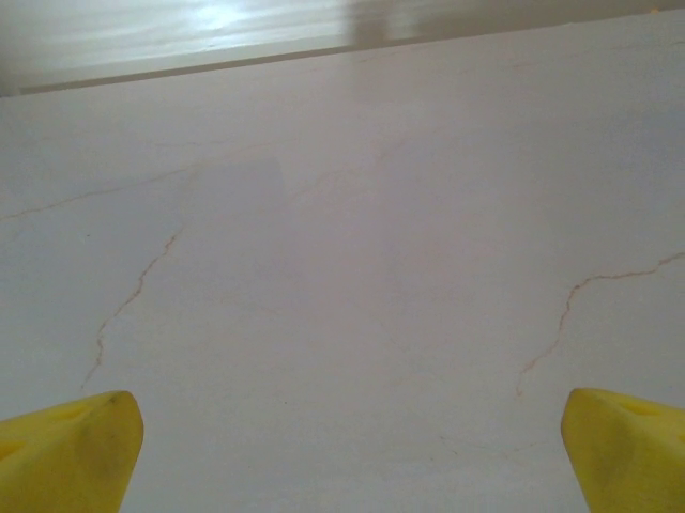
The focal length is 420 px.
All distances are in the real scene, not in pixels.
Can you measure point column 192, row 316 to point column 154, row 391? 1.5 inches
Can you measure point column 215, row 102 to point column 569, row 146? 10.6 inches
Can you measure point column 64, row 154 to point column 654, row 134? 16.2 inches
Work out which of point column 64, row 154 and point column 654, row 134 is closer to the camera. Point column 654, row 134
Is point column 154, row 391 more than 20 inches from where the picture was taken? No
Figure out whether point column 215, row 102 or point column 569, row 146 is nearer the camera. Point column 569, row 146
Compute the depth of point column 192, row 316 in camera coordinates. 7.9 inches
